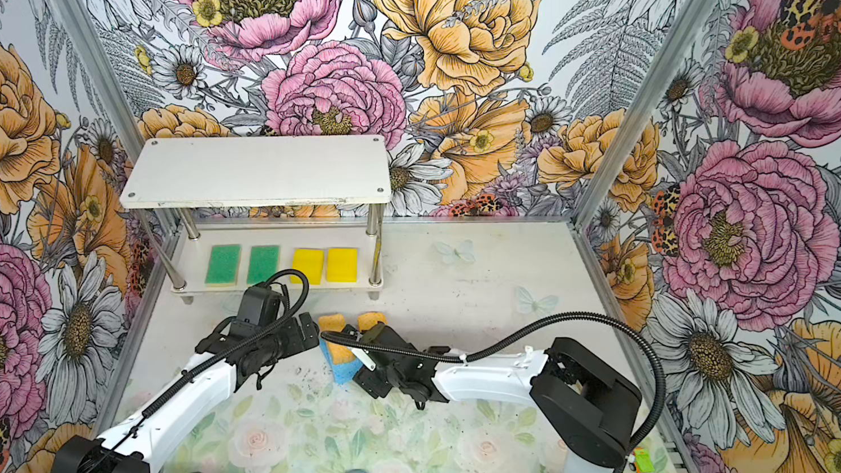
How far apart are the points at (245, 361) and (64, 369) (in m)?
0.46
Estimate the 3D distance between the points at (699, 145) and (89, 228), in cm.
126.0
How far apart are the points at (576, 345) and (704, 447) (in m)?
0.58
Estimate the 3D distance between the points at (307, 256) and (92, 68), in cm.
60.7
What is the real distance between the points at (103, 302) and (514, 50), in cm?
105.7
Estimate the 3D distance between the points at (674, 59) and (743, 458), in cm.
78.7
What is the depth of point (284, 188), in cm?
81.3
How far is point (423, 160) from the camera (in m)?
1.13
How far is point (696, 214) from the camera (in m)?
0.87
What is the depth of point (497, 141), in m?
1.09
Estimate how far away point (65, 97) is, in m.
0.85
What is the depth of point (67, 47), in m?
0.84
